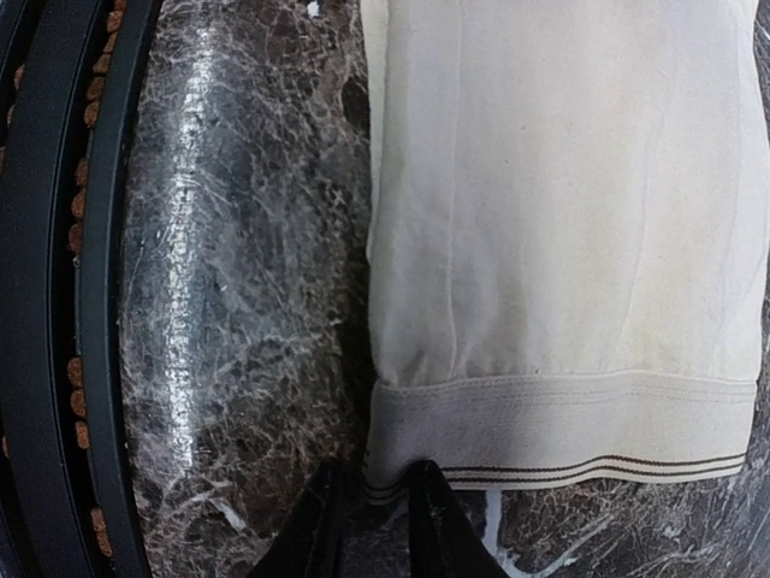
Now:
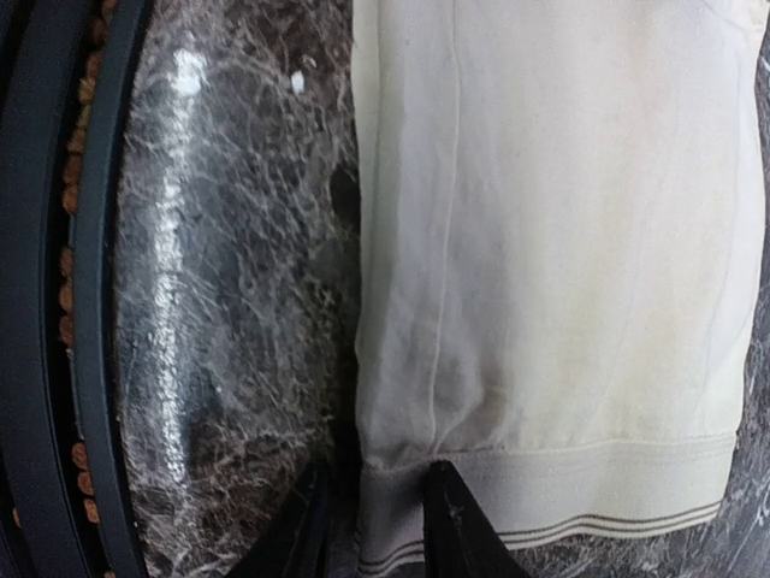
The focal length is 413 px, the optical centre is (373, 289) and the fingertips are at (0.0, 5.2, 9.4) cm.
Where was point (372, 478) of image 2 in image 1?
[384, 396]
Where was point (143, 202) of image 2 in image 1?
[163, 109]
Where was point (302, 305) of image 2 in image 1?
[312, 203]
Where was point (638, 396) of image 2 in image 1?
[658, 323]
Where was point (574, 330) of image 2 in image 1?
[588, 249]
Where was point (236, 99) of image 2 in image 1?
[255, 21]
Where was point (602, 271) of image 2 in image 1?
[607, 191]
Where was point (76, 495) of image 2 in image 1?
[68, 416]
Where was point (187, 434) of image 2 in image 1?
[187, 337]
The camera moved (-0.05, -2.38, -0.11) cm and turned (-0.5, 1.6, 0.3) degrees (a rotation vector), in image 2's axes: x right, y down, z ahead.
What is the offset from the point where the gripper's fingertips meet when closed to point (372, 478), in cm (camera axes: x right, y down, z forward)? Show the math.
In image 1: (384, 396)
Lens distortion: too large to triangulate
Depth ≈ 9.3 cm
Right of the camera ≈ 0.0 cm
Down from the camera ≈ 4.6 cm
From the fingertips = (right, down, depth) - fingertips = (0.0, 4.6, 9.3) - (0.0, 5.2, 9.4) = (0.0, -0.6, -0.1) cm
Between the fingers? yes
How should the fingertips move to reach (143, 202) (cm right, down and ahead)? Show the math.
In image 1: (163, 109)
Lens distortion: too large to triangulate
Depth ≈ 8.3 cm
Right of the camera ≈ -5.3 cm
Down from the camera ≈ -2.0 cm
From the fingertips = (right, down, depth) - fingertips = (-5.3, -2.0, 8.3) - (0.0, 5.2, 9.4) = (-5.3, -7.2, -1.1) cm
Between the fingers? no
